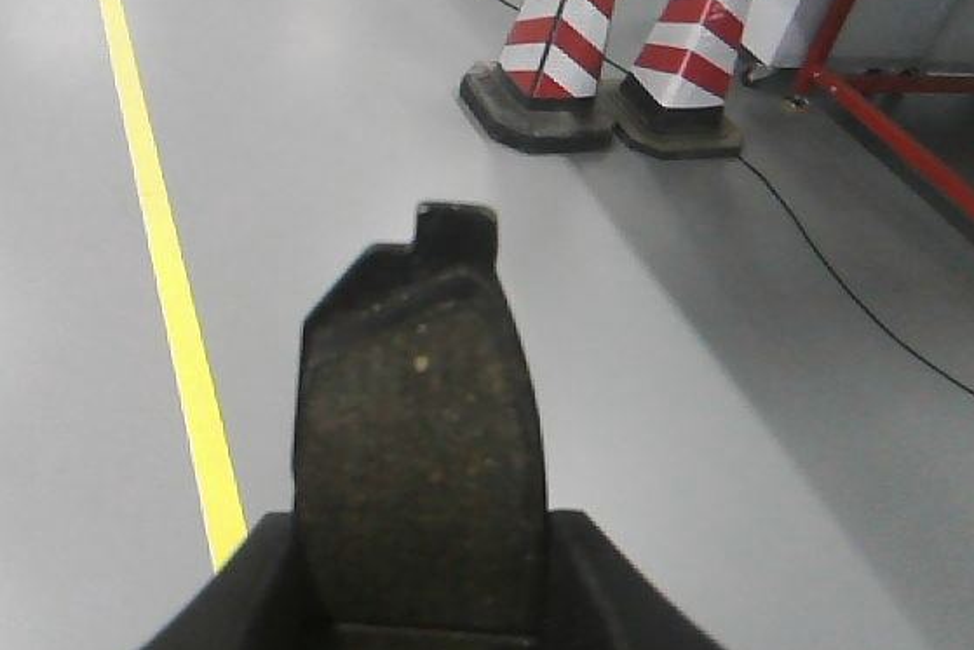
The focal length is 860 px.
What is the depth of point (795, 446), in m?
1.640
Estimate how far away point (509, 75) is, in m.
2.272
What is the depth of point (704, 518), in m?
1.468
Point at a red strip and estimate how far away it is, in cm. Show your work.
Pixel: (699, 70)
Edge pixels: (644, 50), (728, 83)
Size in the image = sqrt((728 - 644)^2 + (83 - 50)^2) = 90 px
True size: about 24.3 cm
Distance from the camera = focal length * true size / size in the image = 860 * 24.3 / 90 = 232.2 cm
